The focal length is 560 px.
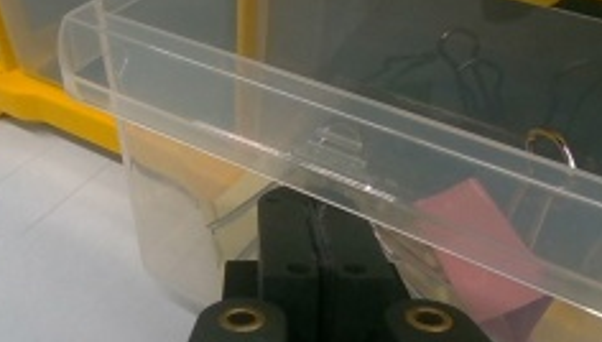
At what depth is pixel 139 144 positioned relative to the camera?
12.8 centimetres

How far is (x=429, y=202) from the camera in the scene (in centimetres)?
8.3

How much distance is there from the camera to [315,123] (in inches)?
3.46

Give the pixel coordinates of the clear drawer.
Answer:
[432, 187]

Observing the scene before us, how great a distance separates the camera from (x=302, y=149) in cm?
9.1

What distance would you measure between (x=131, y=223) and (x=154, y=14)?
0.10 metres

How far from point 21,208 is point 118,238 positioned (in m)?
0.04

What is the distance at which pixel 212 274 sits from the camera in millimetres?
159

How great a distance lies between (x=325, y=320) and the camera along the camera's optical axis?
8.0cm

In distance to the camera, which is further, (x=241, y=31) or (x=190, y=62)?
(x=241, y=31)

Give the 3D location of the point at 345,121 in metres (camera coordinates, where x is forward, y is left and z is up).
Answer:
(0.085, -0.006, 0.007)

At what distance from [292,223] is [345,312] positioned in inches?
0.86

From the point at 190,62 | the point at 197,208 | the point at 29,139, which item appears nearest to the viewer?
the point at 190,62

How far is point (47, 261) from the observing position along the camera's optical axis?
0.19m

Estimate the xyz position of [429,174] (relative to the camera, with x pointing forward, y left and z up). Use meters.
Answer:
(0.081, -0.018, -0.001)

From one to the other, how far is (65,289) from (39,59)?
0.10 meters

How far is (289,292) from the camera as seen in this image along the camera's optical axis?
3.09 inches

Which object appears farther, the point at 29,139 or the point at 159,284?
the point at 29,139
